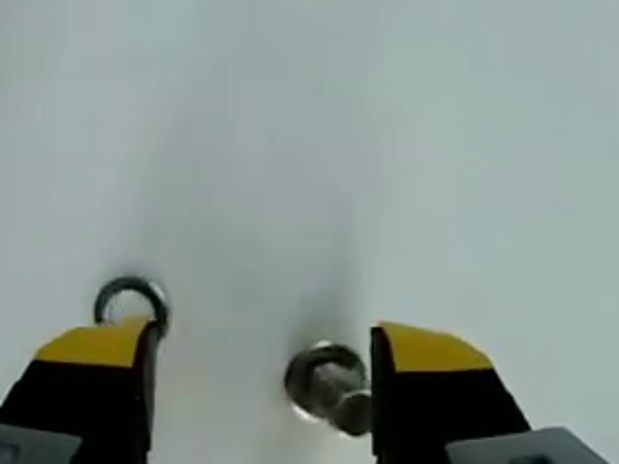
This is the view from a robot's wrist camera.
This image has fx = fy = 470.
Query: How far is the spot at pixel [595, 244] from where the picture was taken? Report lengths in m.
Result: 0.240 m, roughly.
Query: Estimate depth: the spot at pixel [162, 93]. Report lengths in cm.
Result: 21.3 cm.
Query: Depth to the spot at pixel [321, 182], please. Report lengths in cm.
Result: Depth: 22.0 cm.
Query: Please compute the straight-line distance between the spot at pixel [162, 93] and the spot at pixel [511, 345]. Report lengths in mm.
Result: Around 219 mm.
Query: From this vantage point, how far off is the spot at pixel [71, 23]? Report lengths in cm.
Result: It's about 21.0 cm away.
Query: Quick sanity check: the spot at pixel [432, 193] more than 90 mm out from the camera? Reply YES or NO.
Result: YES.
